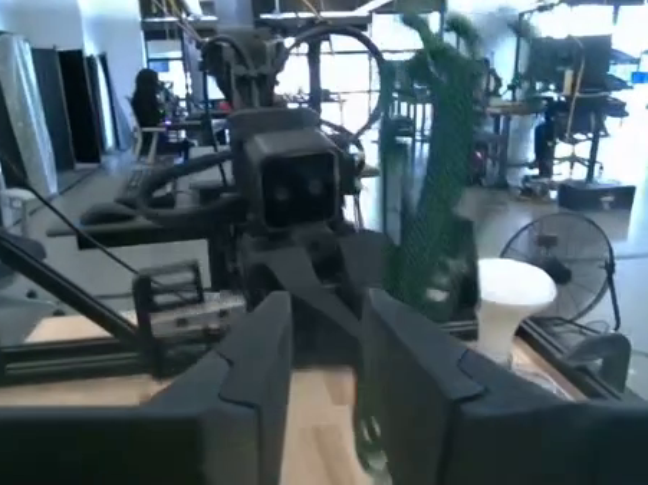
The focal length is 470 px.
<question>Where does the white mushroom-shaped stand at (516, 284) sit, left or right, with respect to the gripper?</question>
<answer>Right.</answer>
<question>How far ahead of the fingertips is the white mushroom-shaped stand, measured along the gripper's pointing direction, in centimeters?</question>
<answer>30.2 cm.</answer>
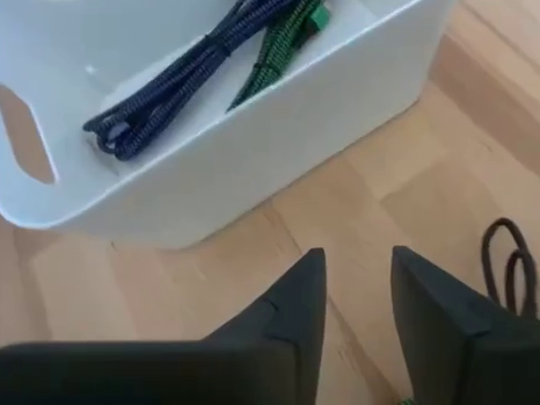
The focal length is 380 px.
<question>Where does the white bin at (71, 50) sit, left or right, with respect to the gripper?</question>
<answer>Left.</answer>
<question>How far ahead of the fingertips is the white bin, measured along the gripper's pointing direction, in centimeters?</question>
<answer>12.5 cm.</answer>
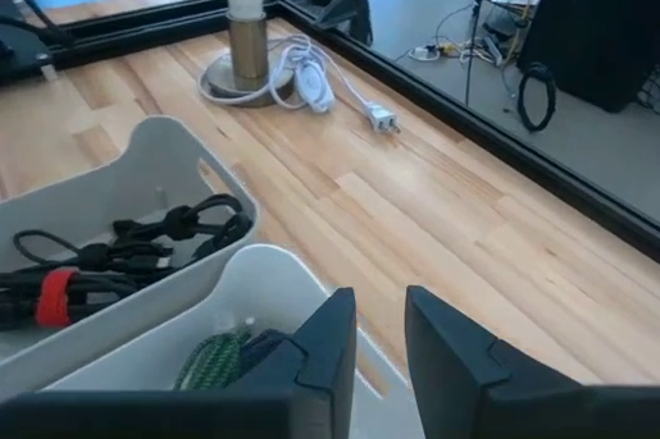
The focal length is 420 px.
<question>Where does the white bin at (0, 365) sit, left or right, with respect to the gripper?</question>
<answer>Left.</answer>
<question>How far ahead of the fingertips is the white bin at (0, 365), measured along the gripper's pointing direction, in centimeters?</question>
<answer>3.9 cm.</answer>
